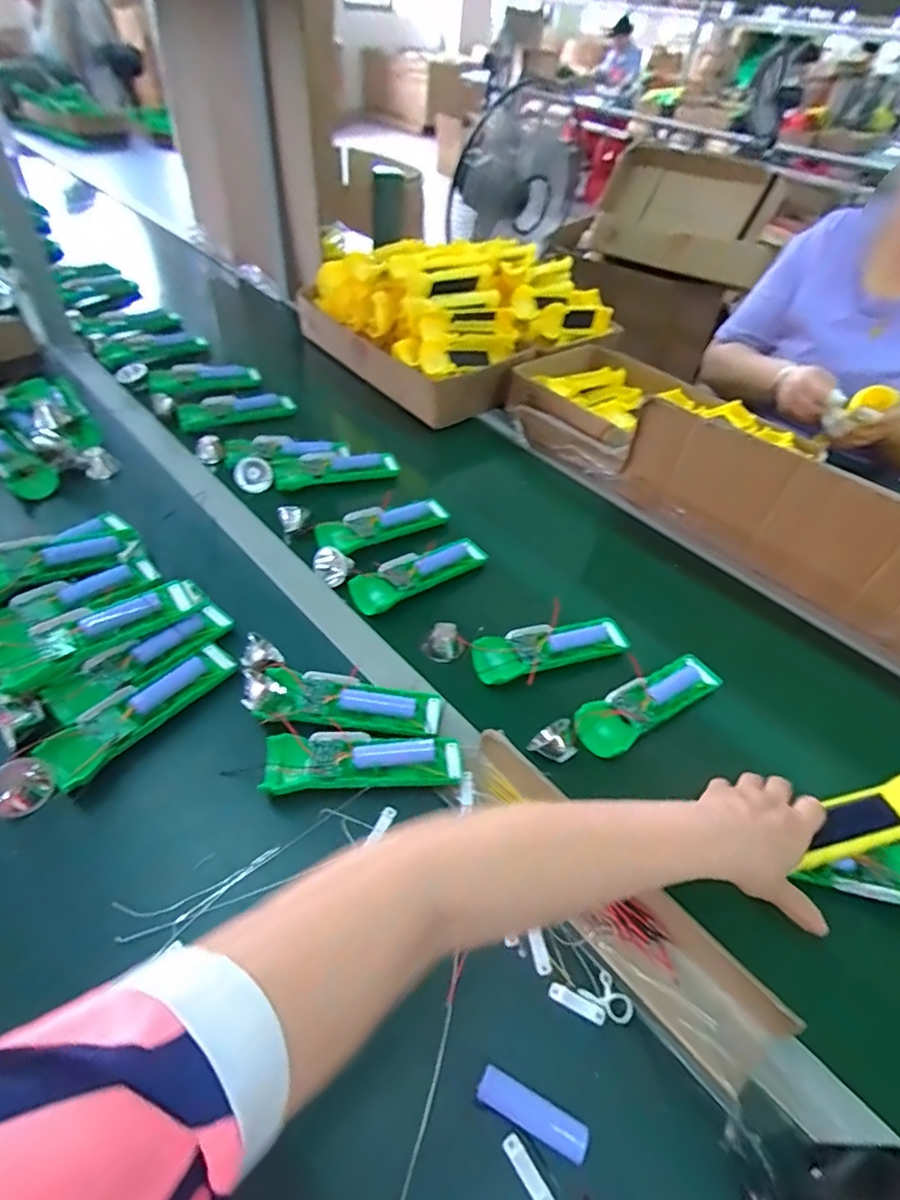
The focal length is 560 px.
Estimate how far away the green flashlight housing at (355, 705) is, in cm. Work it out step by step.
Edges: (243, 691), (442, 712)
Actual size ≈ 18.0 cm
Apparent size = √((442 − 243)² + (712 − 691)²) = 200 px
Depth = focal length × actual size / apparent size = 560 × 18.0 / 200 = 50.4 cm
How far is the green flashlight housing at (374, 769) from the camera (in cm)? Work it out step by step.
Edges: (263, 766), (461, 755)
Actual size ≈ 16.5 cm
Apparent size = √((461 − 263)² + (766 − 755)²) = 198 px
Depth = focal length × actual size / apparent size = 560 × 16.5 / 198 = 46.7 cm
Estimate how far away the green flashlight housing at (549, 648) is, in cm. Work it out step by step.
Edges: (472, 667), (620, 629)
Actual size ≈ 15.7 cm
Apparent size = √((620 − 472)² + (667 − 629)²) = 153 px
Depth = focal length × actual size / apparent size = 560 × 15.7 / 153 = 57.5 cm
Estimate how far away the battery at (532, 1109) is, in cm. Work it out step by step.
Edges: (480, 1080), (587, 1150)
Actual size ≈ 7.8 cm
Apparent size = √((587 − 480)² + (1150 − 1080)²) = 128 px
Depth = focal length × actual size / apparent size = 560 × 7.8 / 128 = 34.1 cm
